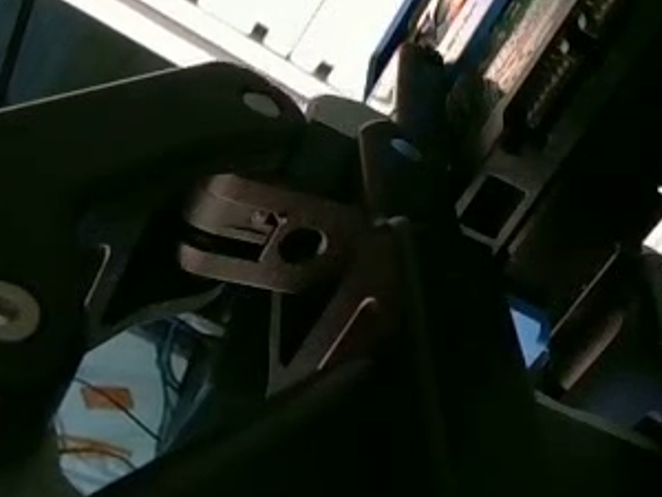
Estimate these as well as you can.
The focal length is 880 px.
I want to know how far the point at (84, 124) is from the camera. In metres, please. 0.100
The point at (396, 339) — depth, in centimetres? 8.8
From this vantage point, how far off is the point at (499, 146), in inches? 4.8
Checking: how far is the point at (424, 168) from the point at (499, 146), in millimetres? 12
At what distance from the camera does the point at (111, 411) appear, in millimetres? 1621
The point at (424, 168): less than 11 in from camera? yes
